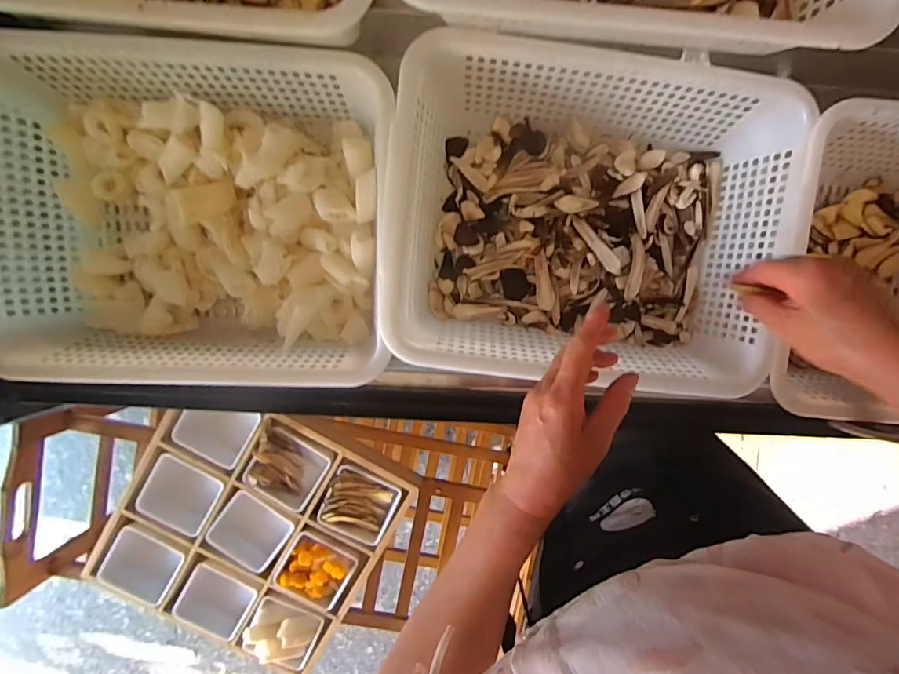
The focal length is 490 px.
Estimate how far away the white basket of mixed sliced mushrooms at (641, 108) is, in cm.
51.1
